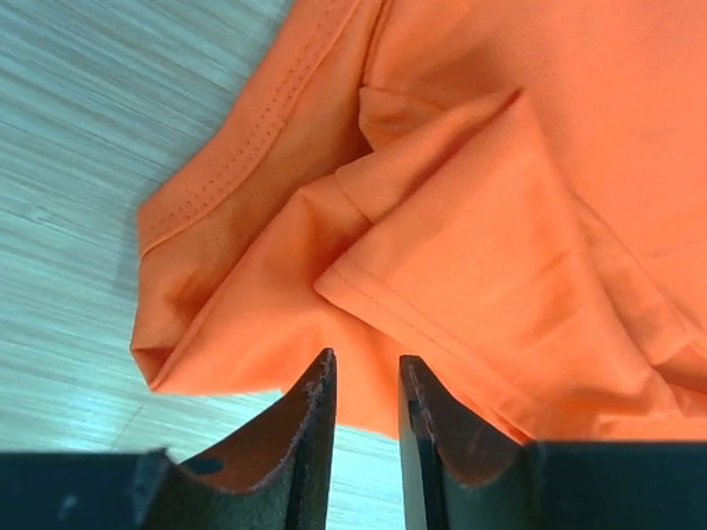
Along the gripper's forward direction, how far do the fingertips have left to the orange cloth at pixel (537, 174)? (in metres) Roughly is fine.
0.04 metres.
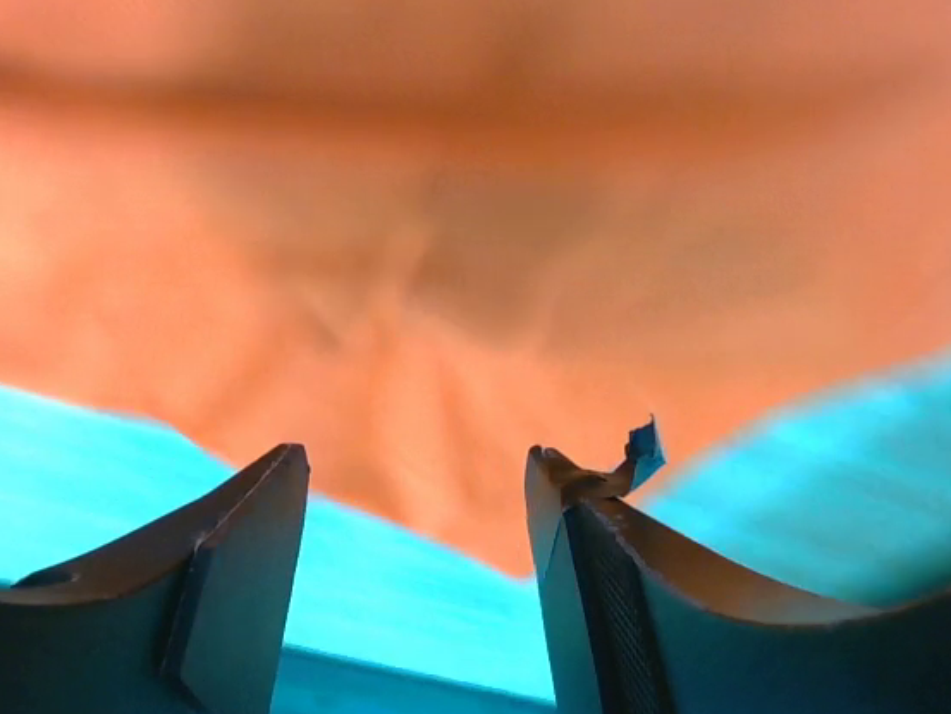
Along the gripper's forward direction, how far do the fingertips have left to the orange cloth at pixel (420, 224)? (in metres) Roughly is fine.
0.04 metres.
